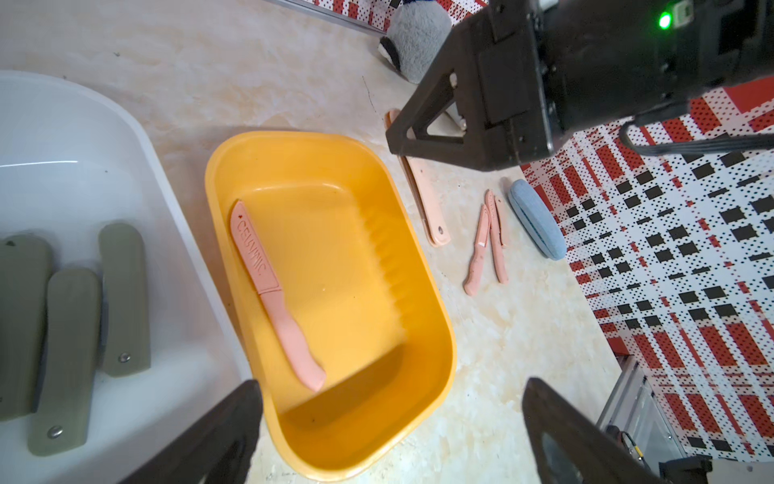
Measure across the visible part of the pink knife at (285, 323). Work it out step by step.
Actual size ≈ 16.4 cm
Opposite edges: (232, 212), (318, 390)
Size in pixels = √((318 − 232)² + (390 − 212)²) = 198 px
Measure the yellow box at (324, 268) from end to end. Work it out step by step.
Actual size ≈ 24.5 cm
Opposite edges: (281, 132), (384, 454)
Size in pixels = √((384 − 281)² + (454 − 132)²) = 338 px
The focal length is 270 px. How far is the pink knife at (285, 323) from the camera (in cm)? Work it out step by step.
Distance = focal length × actual size ÷ size in pixels = 270 × 16.4 ÷ 198 = 22.4 cm
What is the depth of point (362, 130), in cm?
37.7
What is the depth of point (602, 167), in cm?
56.0
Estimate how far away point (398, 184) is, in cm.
37.8
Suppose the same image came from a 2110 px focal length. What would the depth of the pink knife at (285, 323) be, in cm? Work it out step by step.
Distance = focal length × actual size ÷ size in pixels = 2110 × 16.4 ÷ 198 = 174.8 cm
